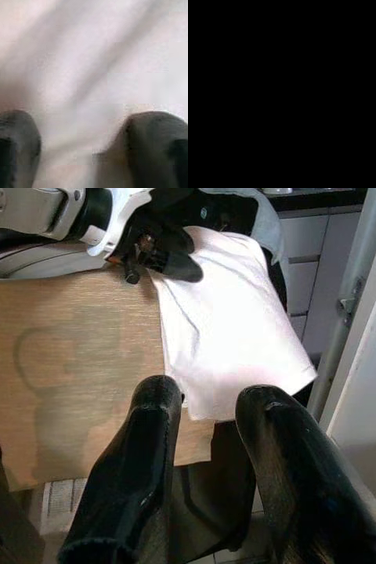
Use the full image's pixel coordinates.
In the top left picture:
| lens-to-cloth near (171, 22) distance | 0.121 m. |
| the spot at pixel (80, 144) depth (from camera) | 0.104 m. |
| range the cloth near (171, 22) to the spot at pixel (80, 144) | 0.047 m. |
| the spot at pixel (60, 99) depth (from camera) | 0.111 m. |
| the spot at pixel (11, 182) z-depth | 0.070 m. |
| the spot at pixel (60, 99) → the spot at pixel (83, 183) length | 0.025 m. |
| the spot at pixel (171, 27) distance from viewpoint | 0.120 m. |
